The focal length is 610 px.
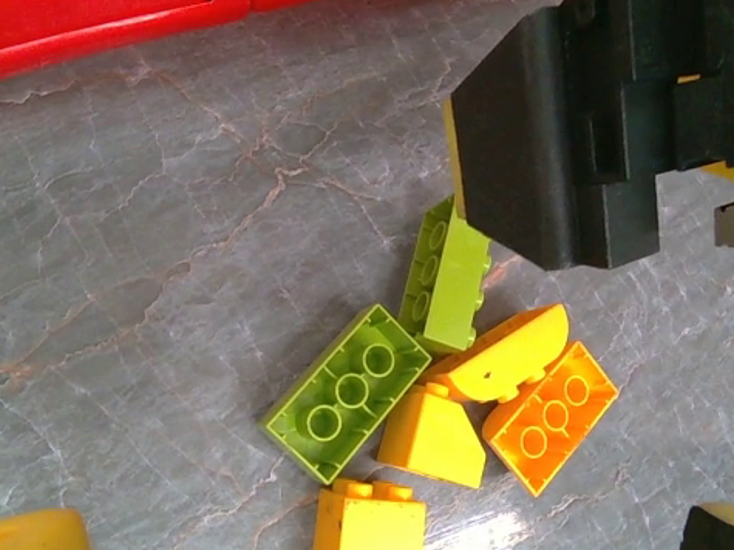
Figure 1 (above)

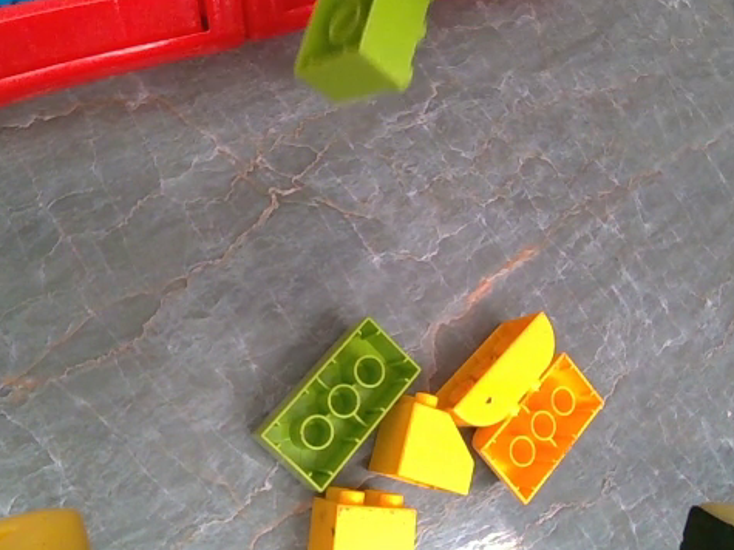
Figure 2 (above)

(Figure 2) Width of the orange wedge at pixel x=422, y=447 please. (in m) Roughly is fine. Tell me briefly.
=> My estimate is 0.04 m.
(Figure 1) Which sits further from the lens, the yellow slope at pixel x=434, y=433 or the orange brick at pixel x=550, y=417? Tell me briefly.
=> The orange brick is the farther one.
